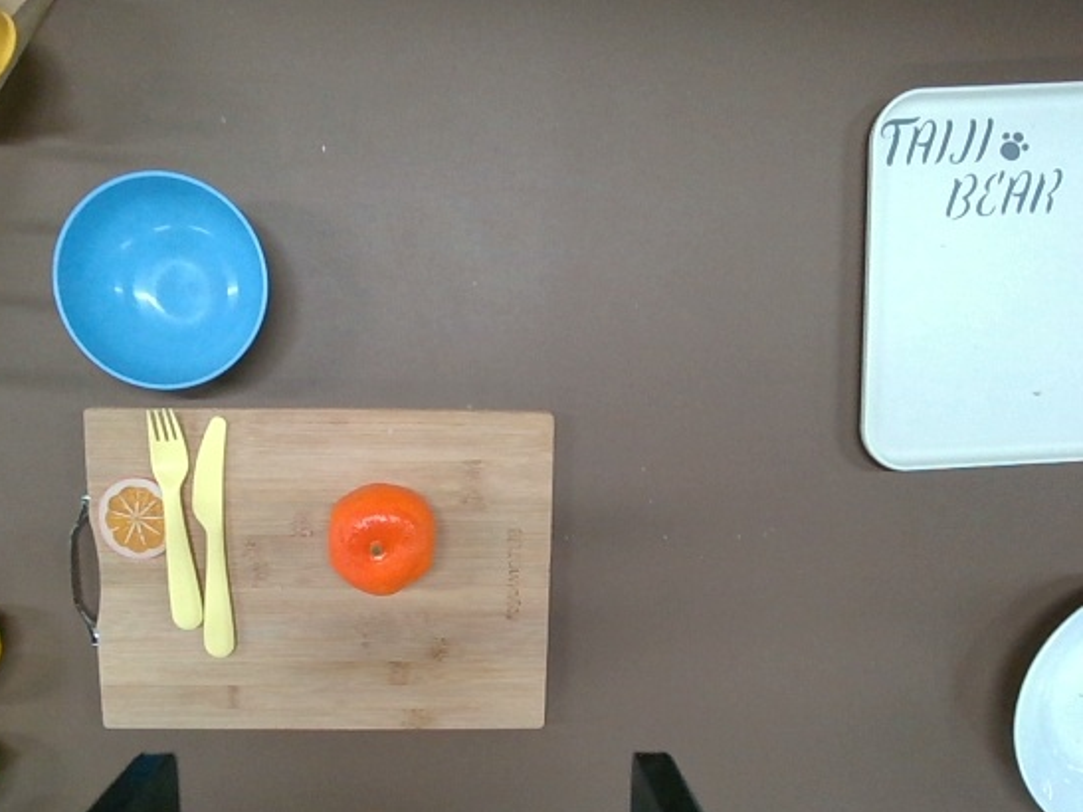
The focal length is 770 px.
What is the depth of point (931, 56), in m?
0.53
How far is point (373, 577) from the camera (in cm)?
49.8
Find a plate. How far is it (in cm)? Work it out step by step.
Location: (975, 169)
Endpoints: (972, 88), (972, 466)
Size in the image = 466 - 88 = 378 px
True size ≈ 26.7 cm
Distance = focal length · true size / size in the image = 770 · 26.7 / 378 = 54.4 cm
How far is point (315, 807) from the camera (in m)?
0.59
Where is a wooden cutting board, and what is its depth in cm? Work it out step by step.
Location: (442, 654)
Endpoints: (99, 568), (549, 568)
Size in the image = 549 - 99 = 450 px
True size ≈ 32.3 cm
Distance = focal length · true size / size in the image = 770 · 32.3 / 450 = 55.3 cm
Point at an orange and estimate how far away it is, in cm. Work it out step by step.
Location: (381, 535)
Endpoints: (382, 484), (382, 595)
Size in the image = 595 - 484 = 111 px
True size ≈ 7.3 cm
Distance = focal length · true size / size in the image = 770 · 7.3 / 111 = 50.6 cm
